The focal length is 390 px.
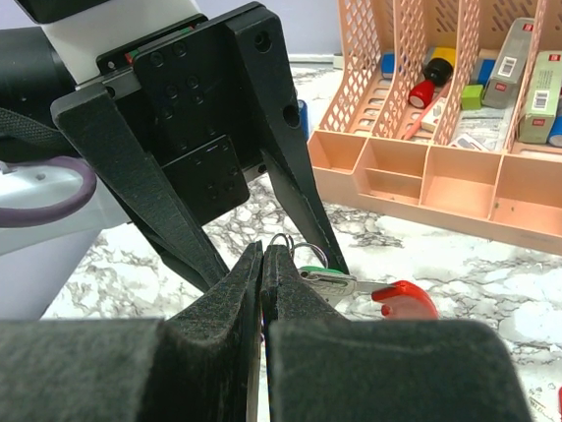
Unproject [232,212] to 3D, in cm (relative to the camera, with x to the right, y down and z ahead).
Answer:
(-8.1, 0.3, 64.6)

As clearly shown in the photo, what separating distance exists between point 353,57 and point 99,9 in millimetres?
505

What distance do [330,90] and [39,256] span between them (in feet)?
2.017

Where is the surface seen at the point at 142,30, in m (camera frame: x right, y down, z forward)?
(-0.056, -0.073, 0.155)

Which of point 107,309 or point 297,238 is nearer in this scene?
point 297,238

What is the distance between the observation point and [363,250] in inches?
20.64

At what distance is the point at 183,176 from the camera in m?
0.188

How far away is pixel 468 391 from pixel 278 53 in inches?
5.94

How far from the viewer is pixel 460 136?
1.712 ft

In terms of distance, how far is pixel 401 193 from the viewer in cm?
52.6

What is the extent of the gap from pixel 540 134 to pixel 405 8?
0.801ft

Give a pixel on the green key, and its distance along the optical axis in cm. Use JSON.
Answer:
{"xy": [328, 271], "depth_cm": 17.8}

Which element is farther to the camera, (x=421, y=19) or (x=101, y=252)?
(x=101, y=252)

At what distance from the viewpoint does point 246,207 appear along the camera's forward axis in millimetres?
641

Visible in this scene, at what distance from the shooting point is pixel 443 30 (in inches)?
23.83

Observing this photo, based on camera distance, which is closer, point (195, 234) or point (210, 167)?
point (195, 234)

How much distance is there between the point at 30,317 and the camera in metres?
0.718

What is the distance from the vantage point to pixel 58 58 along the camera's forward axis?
196mm
